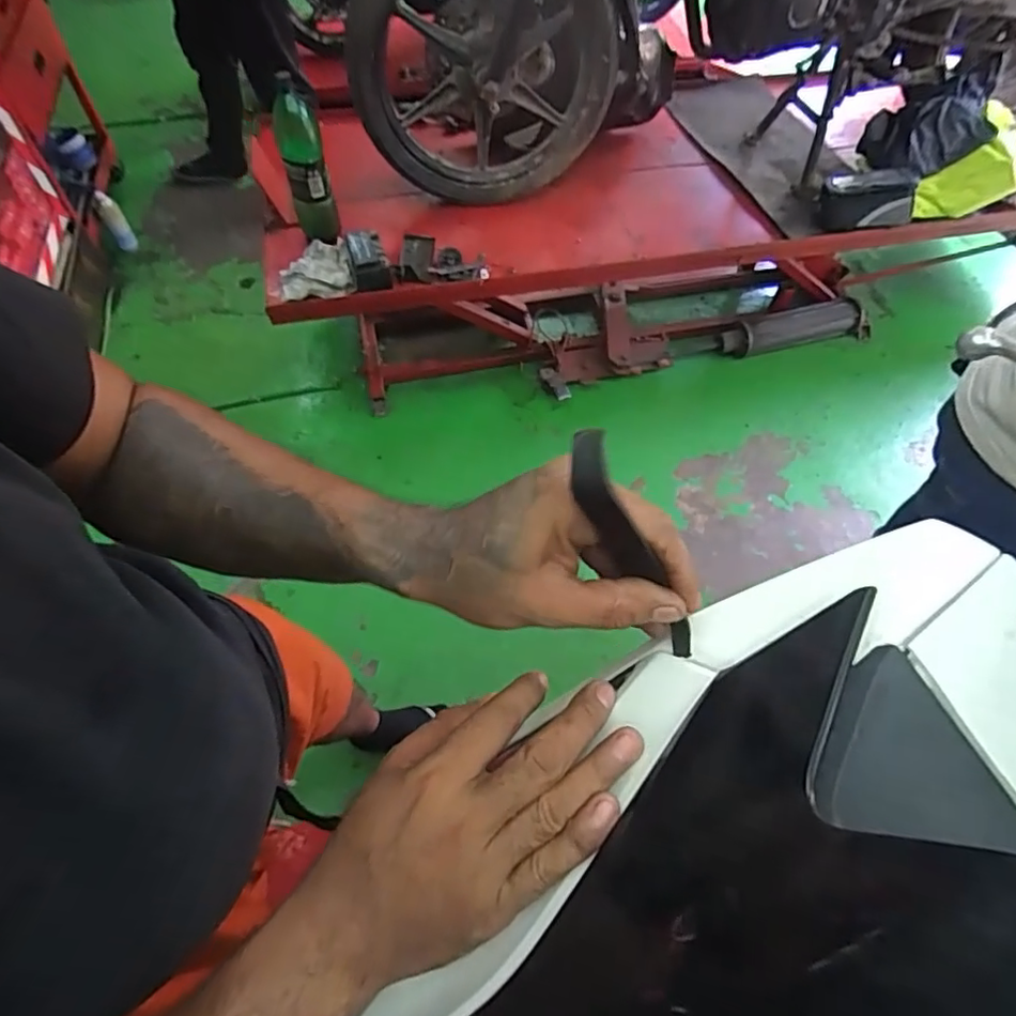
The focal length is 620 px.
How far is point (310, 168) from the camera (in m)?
1.239
